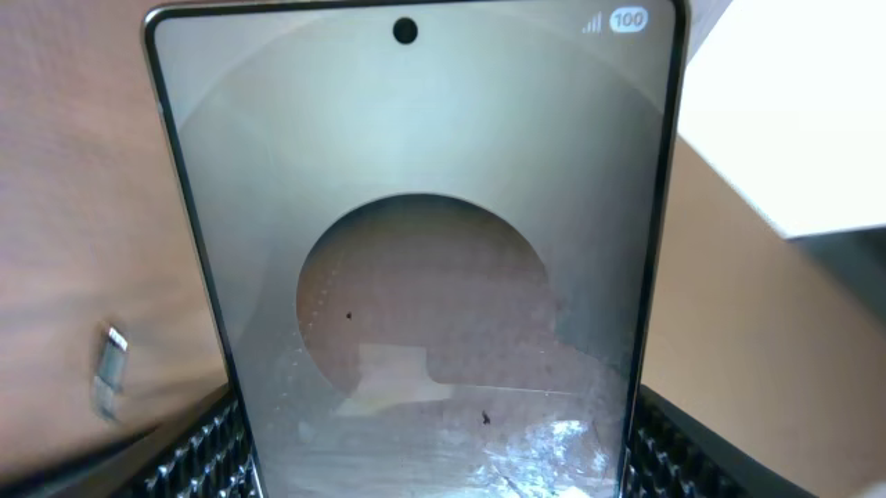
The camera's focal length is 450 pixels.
To get the tool pointing straight at the phone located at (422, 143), which way do I go and by how much?
A. 0.1 inches to the left, 2.2 inches down B. 0.1 inches to the left, 2.2 inches up
Answer:
B. 0.1 inches to the left, 2.2 inches up
